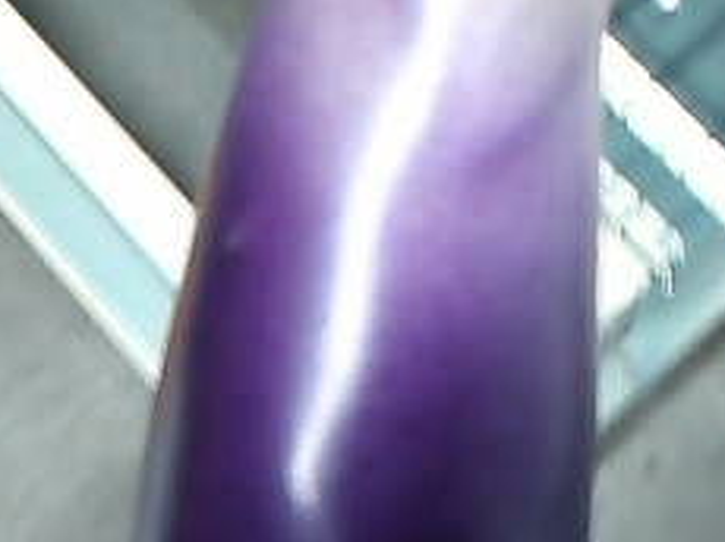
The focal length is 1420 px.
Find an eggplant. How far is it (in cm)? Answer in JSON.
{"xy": [401, 332], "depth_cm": 8.8}
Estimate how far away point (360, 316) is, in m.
0.088
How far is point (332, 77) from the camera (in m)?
0.090
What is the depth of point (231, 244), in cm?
9.3
